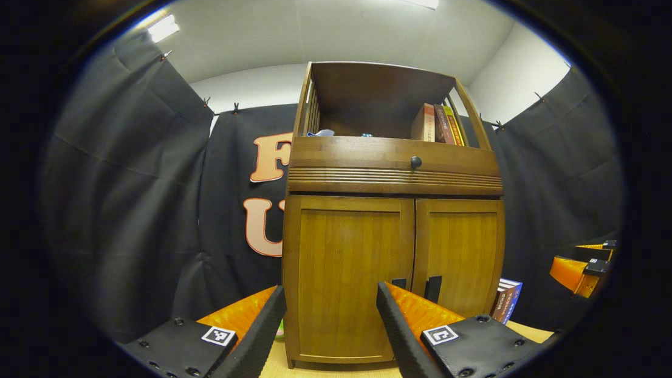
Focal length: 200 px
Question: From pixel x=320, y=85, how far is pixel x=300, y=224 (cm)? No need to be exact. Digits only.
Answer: 67

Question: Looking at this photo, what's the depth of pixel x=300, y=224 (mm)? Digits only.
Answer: 392

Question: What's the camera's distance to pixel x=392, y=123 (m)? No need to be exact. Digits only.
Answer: 0.90

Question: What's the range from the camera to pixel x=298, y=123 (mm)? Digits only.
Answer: 484

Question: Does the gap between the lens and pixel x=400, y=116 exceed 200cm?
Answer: No.

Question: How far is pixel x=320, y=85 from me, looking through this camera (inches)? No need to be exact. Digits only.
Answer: 28

